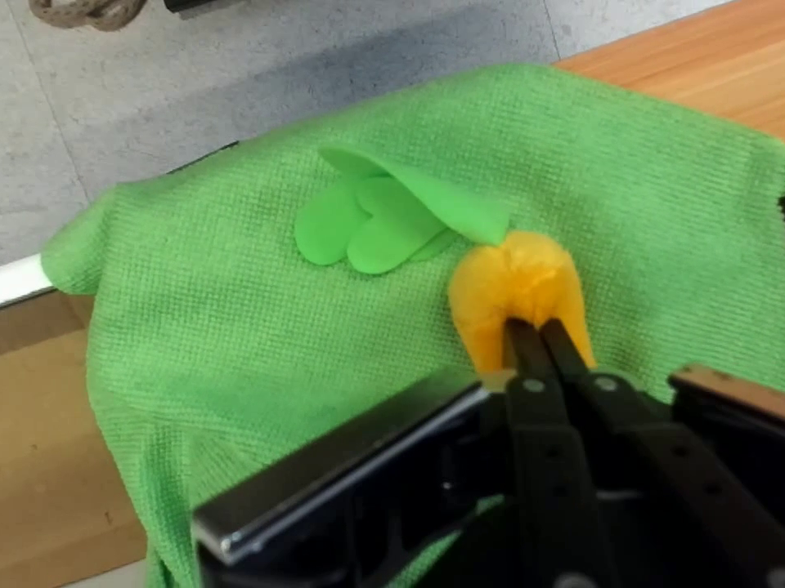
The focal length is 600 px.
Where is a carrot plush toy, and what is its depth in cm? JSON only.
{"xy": [518, 282], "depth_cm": 17.0}
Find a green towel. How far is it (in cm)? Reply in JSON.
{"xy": [269, 327], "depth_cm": 19.8}
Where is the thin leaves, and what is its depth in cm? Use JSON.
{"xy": [392, 233], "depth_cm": 19.2}
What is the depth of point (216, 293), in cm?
19.6
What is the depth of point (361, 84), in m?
0.744
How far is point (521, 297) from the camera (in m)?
0.170
